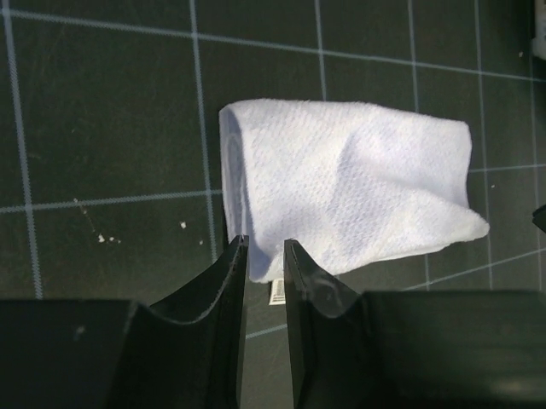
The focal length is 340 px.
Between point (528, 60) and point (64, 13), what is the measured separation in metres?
0.49

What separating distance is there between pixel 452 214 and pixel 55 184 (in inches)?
11.80

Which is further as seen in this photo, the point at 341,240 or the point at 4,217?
the point at 341,240

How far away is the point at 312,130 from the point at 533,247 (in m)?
0.37

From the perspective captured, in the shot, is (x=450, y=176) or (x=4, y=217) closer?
(x=4, y=217)

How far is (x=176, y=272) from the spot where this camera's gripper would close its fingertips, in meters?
0.10

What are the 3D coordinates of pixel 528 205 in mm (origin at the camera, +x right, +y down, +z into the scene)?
(318, -1, 413)

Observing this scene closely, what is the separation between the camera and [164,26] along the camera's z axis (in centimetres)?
21.9

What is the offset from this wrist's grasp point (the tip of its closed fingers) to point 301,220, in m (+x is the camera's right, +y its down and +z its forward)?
(0.022, -0.009, 0.081)

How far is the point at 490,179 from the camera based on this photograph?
37.8cm

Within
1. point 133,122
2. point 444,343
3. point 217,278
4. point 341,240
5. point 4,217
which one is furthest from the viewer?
point 341,240

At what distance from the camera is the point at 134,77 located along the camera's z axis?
0.692 ft

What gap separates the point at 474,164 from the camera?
1.199 feet

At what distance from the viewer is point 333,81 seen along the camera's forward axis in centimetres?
28.0

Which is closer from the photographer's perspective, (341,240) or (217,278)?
(217,278)

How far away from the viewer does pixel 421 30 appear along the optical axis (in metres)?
0.33

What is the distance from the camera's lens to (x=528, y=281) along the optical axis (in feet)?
1.36

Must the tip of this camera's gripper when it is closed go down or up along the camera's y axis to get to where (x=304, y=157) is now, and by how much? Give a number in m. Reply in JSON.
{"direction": "up", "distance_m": 0.052}

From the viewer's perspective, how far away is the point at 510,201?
1.300 ft

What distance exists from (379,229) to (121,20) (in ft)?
0.74

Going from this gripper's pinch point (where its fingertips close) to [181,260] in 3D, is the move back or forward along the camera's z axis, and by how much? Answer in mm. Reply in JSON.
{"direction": "forward", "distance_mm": 75}

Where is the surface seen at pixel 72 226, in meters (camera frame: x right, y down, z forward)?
(-0.119, 0.012, 0.196)

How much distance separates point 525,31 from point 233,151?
16.71 inches

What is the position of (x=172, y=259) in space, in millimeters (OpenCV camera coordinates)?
(-67, 35, 222)

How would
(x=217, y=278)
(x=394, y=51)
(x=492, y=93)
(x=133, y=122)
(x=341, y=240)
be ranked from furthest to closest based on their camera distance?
1. (x=492, y=93)
2. (x=394, y=51)
3. (x=341, y=240)
4. (x=133, y=122)
5. (x=217, y=278)

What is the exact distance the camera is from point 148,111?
21.5 centimetres

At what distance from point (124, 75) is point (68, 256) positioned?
116 millimetres
